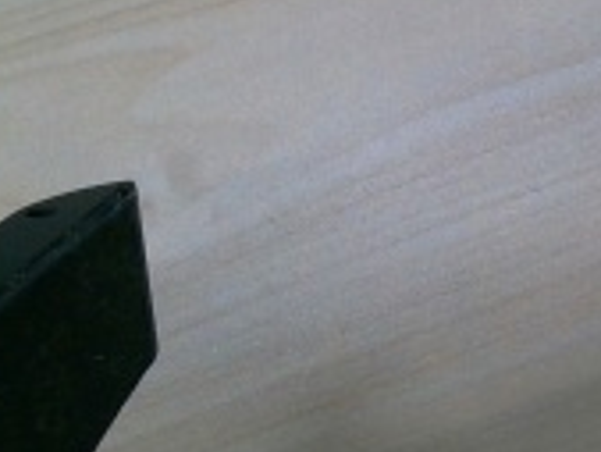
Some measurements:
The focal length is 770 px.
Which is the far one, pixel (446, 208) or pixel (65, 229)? Pixel (446, 208).
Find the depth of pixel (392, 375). 4.8 in.
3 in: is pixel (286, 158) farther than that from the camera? Yes.
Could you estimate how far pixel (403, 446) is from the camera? 4.7 in.
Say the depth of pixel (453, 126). 5.2 in.
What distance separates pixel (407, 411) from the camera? 4.7 in.
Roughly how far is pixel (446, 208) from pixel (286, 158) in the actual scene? 1.2 in.
